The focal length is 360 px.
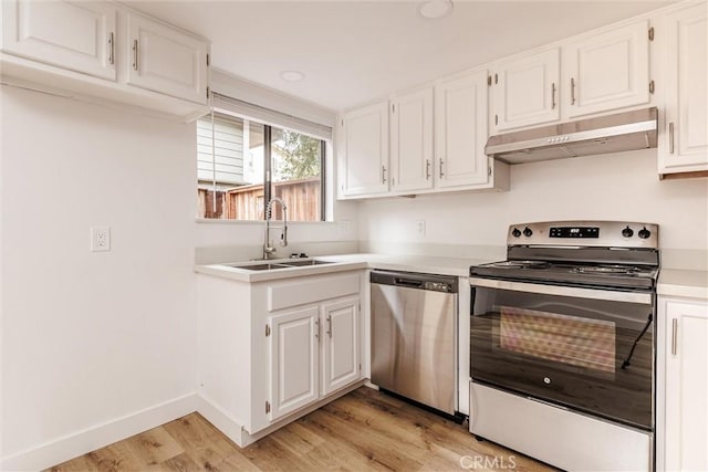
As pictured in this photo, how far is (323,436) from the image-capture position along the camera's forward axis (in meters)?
2.01

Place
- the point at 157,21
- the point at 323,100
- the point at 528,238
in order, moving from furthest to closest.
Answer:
the point at 323,100
the point at 528,238
the point at 157,21

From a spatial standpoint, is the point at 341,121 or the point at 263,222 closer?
the point at 263,222

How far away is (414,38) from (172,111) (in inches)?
56.8

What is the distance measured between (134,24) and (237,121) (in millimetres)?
977

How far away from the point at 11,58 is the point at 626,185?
301cm

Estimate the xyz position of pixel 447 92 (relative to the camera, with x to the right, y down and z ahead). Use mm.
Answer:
(639, -983, 2455)

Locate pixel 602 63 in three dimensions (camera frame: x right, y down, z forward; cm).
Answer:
(130, -90, 187)

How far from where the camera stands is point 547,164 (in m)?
2.34

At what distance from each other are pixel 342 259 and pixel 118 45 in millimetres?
1842

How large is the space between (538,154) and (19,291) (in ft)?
9.21

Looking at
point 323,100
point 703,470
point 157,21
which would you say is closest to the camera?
point 703,470

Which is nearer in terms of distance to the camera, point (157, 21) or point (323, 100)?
point (157, 21)

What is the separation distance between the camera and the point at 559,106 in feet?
6.55

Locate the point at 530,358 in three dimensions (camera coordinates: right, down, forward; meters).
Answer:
(0.88, 0.61, 1.79)

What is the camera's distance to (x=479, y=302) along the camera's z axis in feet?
6.43

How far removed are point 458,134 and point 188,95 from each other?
166 cm

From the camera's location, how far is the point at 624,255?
6.47 feet

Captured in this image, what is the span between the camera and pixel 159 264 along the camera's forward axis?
2.13 meters

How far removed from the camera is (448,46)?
2096 millimetres

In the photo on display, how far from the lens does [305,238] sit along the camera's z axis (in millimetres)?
2975

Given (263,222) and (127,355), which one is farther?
(263,222)

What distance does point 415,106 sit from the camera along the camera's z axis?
2629 mm
